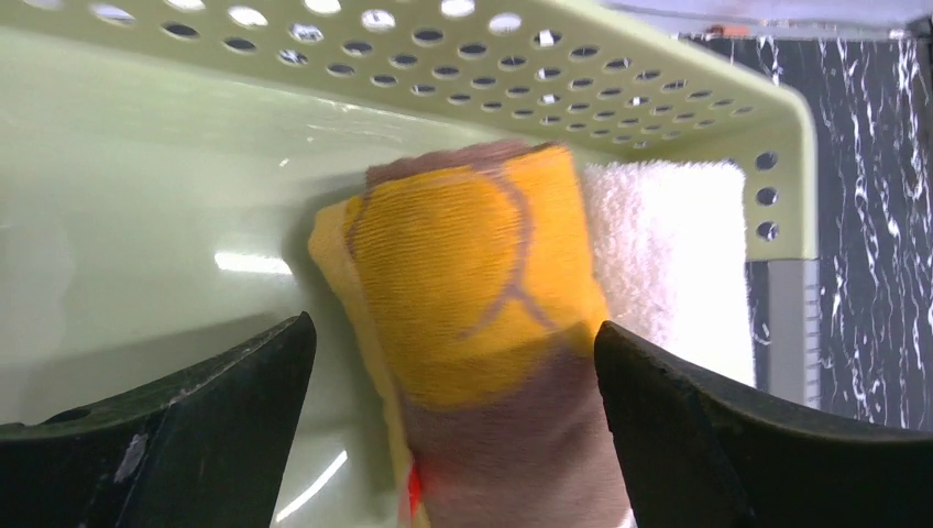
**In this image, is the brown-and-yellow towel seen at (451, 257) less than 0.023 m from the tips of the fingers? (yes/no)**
no

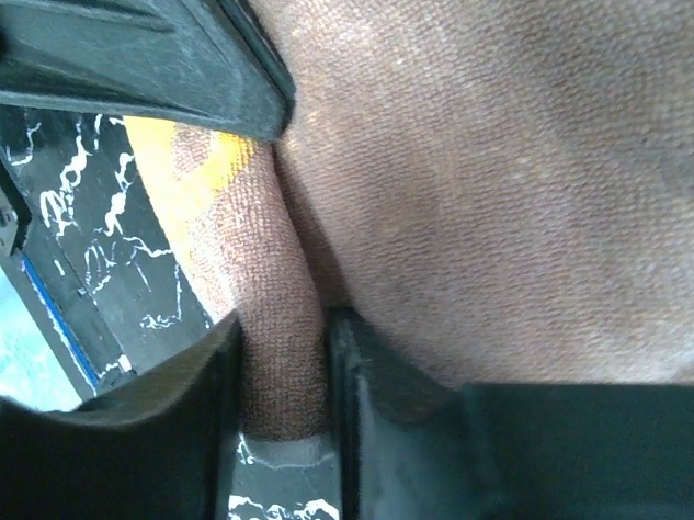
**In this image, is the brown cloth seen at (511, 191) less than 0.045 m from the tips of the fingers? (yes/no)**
no

